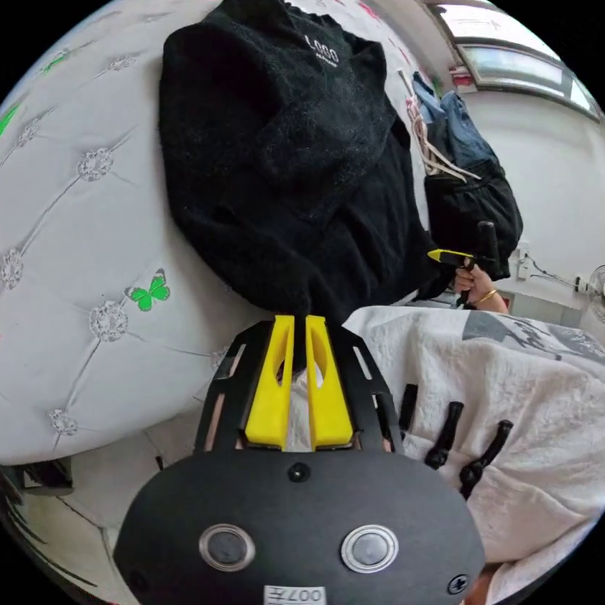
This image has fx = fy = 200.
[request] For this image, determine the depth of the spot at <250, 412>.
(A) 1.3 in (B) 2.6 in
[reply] B
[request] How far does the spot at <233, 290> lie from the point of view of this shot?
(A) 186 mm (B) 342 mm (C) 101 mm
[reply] A
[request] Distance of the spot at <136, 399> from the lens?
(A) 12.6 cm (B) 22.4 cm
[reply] A
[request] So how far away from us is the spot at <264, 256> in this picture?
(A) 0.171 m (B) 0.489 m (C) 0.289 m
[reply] A
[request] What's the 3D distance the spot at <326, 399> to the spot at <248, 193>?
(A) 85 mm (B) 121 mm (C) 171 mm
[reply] C
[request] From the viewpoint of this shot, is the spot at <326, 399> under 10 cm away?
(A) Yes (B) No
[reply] A
